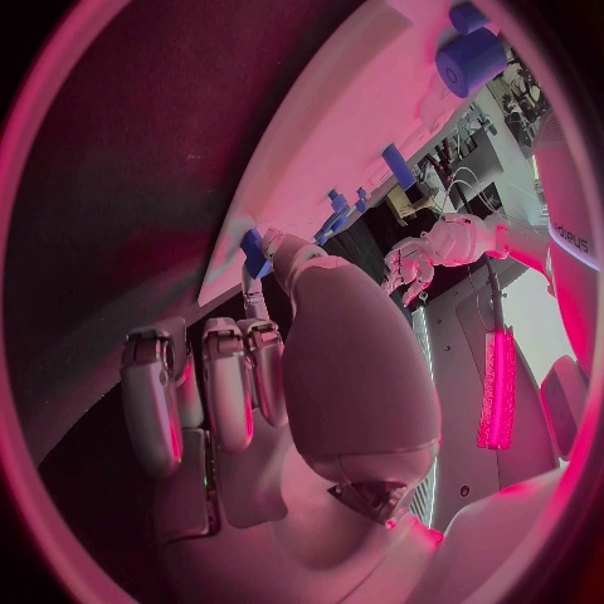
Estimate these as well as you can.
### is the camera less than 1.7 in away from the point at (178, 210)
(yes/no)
No

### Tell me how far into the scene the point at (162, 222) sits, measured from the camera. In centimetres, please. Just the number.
6.2

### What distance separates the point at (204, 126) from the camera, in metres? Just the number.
0.043

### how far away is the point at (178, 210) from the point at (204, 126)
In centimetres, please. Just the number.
3.5

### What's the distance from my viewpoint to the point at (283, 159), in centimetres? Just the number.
6.6

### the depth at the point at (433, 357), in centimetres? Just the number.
179.9

